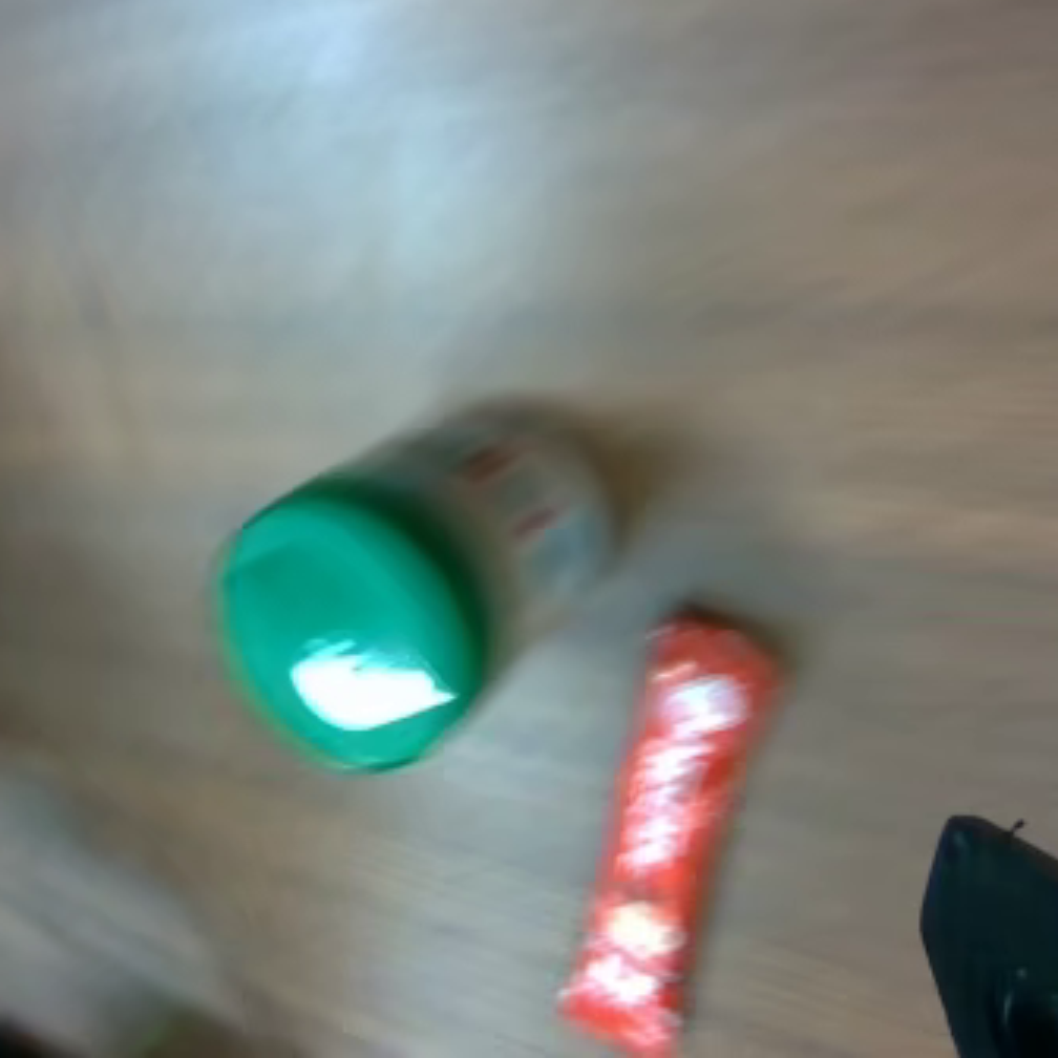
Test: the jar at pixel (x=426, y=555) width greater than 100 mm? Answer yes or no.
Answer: No
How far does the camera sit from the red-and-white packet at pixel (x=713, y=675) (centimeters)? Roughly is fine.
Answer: 26 cm
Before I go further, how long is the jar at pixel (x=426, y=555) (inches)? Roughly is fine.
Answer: 4 in
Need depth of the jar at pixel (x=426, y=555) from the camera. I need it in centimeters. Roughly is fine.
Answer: 22 cm
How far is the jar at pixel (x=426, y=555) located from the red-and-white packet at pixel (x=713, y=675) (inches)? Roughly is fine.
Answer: 4 in
